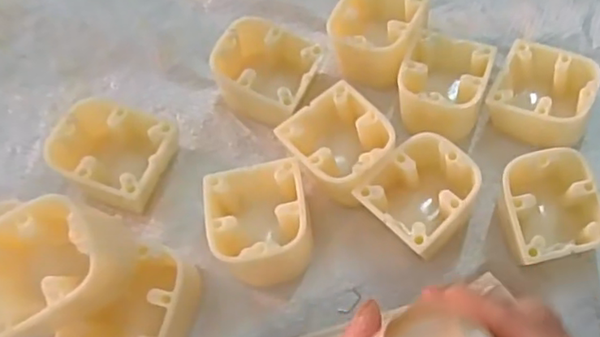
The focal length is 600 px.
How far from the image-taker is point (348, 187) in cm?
31.3

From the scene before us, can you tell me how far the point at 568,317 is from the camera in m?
0.29

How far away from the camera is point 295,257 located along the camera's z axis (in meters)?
0.31

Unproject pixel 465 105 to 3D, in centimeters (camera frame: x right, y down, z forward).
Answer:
(9.4, -3.5, 32.8)

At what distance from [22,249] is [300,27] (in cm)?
21.0

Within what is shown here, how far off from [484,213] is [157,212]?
184 mm

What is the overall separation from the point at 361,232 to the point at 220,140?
0.10 m

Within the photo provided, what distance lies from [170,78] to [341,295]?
18.1 cm

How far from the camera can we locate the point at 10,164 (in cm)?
38.5

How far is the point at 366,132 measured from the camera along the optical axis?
0.33 metres

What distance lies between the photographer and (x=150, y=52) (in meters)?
0.41

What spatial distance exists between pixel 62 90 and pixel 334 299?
0.22 meters

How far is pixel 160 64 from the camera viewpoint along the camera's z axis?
0.41m

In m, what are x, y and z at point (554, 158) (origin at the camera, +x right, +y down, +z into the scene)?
(0.133, -0.005, 0.295)

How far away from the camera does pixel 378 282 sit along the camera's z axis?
31.4cm

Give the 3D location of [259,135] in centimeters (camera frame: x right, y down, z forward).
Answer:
(-2.1, -1.9, 37.1)

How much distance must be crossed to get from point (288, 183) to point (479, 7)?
7.18 inches

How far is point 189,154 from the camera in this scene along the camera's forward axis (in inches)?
14.73
